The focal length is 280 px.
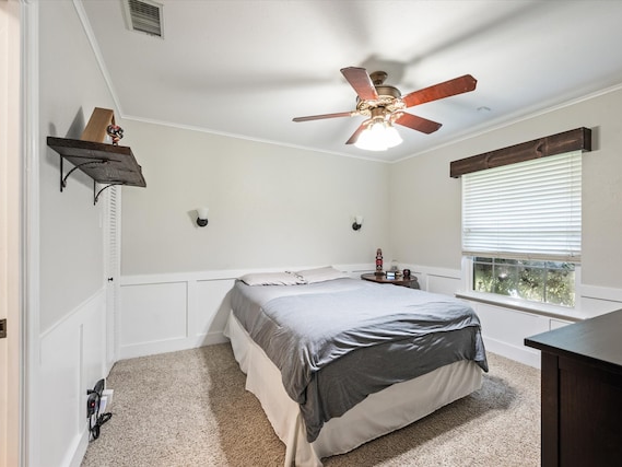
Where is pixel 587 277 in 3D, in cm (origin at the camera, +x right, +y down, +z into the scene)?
(247, 39, 250)

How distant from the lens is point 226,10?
63.9 inches

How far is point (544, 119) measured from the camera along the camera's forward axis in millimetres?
2767

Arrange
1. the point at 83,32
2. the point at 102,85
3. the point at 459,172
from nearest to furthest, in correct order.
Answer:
the point at 83,32 → the point at 102,85 → the point at 459,172

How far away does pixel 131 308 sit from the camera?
9.84ft

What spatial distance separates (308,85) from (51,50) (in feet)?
5.42

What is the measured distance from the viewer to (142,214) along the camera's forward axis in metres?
3.07

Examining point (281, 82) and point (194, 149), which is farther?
point (194, 149)

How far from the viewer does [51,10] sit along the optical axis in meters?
1.28

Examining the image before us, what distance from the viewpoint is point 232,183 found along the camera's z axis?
3535 mm

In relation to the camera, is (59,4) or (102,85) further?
(102,85)

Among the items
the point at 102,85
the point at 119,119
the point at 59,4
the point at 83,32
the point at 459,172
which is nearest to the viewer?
the point at 59,4

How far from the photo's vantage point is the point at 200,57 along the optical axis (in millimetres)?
2043

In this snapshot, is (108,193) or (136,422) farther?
(108,193)

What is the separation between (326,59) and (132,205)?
243 centimetres

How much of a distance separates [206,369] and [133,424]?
2.73ft

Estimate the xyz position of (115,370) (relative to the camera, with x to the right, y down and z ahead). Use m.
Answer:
(-1.87, 1.30, 2.71)

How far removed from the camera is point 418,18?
164 centimetres

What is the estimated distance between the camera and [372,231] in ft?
15.0

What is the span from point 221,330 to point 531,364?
3338mm

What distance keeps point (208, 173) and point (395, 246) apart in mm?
3025

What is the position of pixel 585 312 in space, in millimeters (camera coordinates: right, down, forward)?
(2461, 705, 2505)

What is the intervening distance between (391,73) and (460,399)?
104 inches
